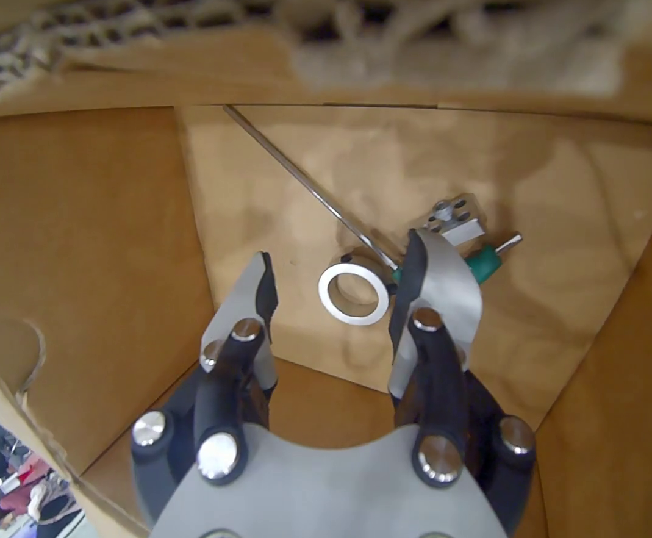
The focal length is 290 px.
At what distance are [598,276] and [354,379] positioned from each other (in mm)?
192

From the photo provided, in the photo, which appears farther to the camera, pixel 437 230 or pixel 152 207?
pixel 152 207

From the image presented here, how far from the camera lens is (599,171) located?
120mm

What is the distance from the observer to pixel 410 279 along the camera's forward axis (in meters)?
0.101

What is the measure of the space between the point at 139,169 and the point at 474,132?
0.220 meters

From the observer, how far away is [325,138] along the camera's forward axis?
166 millimetres

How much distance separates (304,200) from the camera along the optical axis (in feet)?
0.628

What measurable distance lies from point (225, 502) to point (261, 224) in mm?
181

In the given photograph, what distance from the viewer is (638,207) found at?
4.70 inches

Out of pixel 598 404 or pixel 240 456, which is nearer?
pixel 240 456

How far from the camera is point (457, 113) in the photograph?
132 millimetres

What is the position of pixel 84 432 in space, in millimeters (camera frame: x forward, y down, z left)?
(206, 116, 171)

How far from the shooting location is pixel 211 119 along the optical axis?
0.190 meters

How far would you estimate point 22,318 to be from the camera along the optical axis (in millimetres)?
163

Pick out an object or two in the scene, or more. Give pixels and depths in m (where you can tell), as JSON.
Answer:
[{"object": "white ring", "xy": [351, 321]}, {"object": "small grey metal block", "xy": [456, 219], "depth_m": 0.144}, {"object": "screwdriver", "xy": [302, 185], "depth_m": 0.186}]

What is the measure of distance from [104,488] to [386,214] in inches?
10.38

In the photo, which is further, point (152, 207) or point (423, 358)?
point (152, 207)

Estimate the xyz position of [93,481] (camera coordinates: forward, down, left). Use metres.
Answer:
(0.201, 0.149, 0.163)
